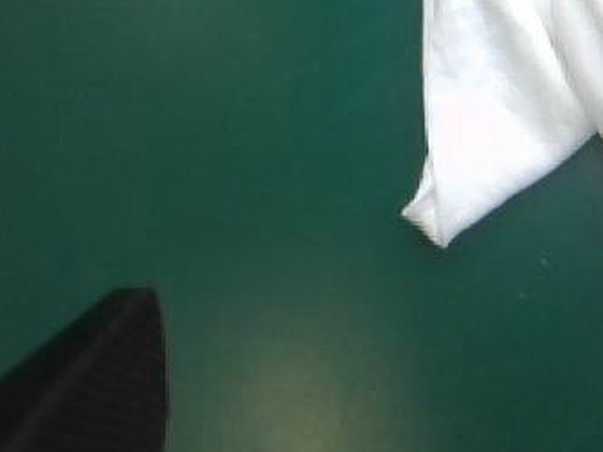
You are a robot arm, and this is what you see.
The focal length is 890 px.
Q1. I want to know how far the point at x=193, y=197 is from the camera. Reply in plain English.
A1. Depth: 34 centimeters.

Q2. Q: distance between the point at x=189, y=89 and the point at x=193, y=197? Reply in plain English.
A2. Around 4 centimeters, point to point.

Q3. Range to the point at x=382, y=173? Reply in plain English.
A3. Around 31 centimeters.

